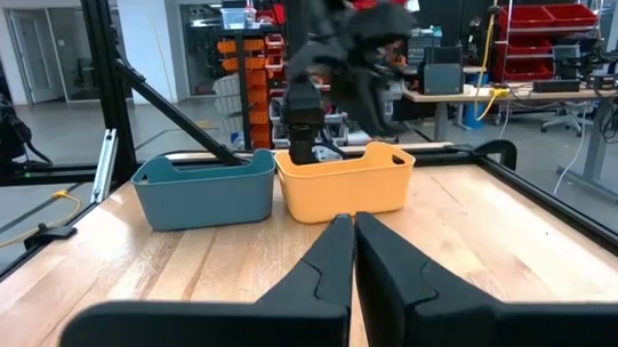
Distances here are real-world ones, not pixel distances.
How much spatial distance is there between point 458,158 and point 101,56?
28.69 inches

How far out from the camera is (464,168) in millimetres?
756

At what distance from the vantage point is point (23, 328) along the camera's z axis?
360 mm

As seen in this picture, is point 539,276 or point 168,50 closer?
point 539,276

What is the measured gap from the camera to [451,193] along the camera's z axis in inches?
24.92

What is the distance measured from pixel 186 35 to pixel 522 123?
14.778ft

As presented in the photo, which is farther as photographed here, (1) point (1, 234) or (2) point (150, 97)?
(1) point (1, 234)

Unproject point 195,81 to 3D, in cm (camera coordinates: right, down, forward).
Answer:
(-157.8, -128.7, 514.0)

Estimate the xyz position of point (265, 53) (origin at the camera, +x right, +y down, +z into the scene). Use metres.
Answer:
(-0.301, -0.839, 2.551)

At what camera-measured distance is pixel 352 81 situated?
40.9 centimetres

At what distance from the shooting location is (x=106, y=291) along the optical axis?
16.12 inches

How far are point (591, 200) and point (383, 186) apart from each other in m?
2.674

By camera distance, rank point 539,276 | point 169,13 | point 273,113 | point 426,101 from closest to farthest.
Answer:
1. point 539,276
2. point 426,101
3. point 273,113
4. point 169,13

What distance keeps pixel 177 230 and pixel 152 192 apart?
0.071 metres

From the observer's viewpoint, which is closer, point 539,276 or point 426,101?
point 539,276

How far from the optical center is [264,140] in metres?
2.857

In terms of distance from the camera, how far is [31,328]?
0.360 meters

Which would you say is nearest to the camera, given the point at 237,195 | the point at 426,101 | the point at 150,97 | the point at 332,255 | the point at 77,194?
the point at 332,255

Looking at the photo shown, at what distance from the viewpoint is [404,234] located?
500 millimetres

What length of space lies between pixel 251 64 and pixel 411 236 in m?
2.401

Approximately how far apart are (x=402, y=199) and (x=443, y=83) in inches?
79.54

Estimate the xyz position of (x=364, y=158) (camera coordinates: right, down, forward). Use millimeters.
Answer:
(102, -29, 675)

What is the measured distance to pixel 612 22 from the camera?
4.524 meters
